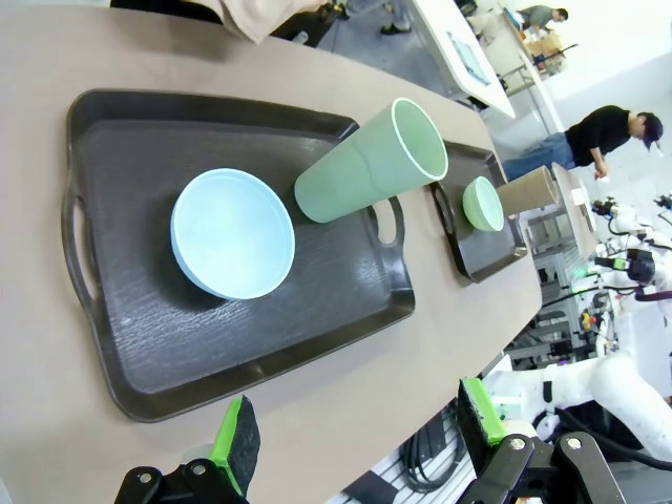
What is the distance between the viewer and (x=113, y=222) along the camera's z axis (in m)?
0.29

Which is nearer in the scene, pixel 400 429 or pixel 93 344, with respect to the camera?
pixel 93 344

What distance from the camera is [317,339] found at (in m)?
0.43

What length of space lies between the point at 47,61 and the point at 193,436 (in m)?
0.38

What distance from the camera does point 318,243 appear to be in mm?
487

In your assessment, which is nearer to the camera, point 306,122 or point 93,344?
point 93,344

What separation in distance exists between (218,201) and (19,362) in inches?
9.01

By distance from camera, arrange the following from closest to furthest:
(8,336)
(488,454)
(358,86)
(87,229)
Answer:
(488,454), (8,336), (87,229), (358,86)

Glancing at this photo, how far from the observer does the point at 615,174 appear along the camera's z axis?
344.5 cm

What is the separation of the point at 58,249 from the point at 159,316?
0.10 metres

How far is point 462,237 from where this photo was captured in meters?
0.75

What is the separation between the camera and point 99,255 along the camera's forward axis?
0.28 meters

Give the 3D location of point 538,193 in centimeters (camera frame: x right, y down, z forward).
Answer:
(48.8, -15.5, 79.3)

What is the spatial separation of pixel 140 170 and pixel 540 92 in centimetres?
417.4

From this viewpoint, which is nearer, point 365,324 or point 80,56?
point 80,56

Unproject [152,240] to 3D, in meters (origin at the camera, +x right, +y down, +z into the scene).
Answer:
(-0.158, -0.017, 0.317)

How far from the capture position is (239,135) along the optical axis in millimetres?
425

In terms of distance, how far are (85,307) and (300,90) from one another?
44.2 centimetres

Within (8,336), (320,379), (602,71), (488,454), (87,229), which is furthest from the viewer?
(602,71)

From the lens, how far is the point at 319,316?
451 mm

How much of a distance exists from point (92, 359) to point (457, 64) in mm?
1430

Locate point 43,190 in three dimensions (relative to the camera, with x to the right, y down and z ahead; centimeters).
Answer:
(-23.3, -5.6, 24.5)

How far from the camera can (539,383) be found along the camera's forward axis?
0.98m
